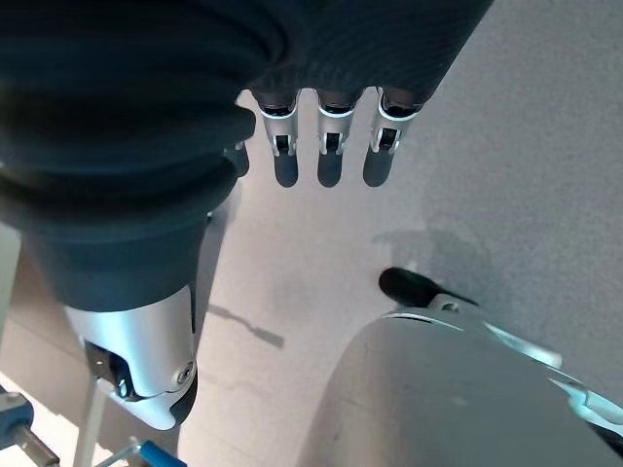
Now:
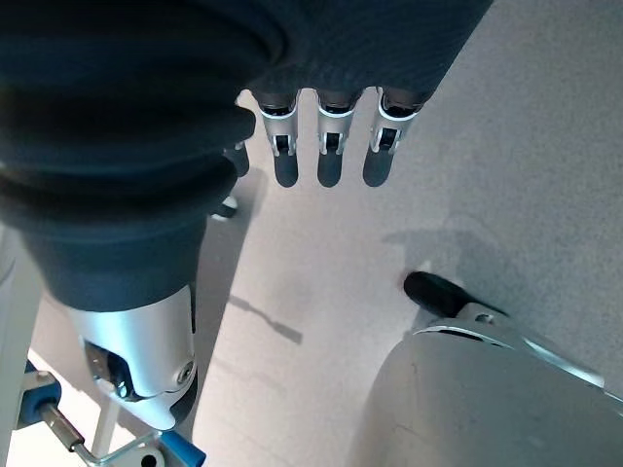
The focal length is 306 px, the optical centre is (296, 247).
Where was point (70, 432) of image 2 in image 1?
[44, 453]
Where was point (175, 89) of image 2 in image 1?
on the gripper
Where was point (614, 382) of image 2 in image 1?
[580, 362]
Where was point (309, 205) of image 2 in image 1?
[283, 209]
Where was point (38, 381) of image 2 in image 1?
[8, 403]
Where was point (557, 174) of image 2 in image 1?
[513, 168]
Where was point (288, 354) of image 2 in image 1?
[271, 359]
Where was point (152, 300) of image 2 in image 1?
on the gripper
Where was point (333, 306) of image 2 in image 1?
[312, 308]
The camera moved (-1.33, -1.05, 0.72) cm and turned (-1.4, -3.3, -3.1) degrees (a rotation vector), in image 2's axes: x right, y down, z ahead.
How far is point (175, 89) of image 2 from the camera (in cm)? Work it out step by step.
In image 1: it moves with the camera, so can't triangulate
Depth by eye ≈ 5.8 cm
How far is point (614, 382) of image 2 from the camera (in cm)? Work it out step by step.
In image 1: (580, 362)
Lens distortion: small
Without the rotation = (580, 362) rotated by (1.4, 3.3, 3.1) degrees = (605, 376)
Parallax in x = 605 - 614 = -9 px, too small to triangulate
Depth by eye ≈ 50.6 cm
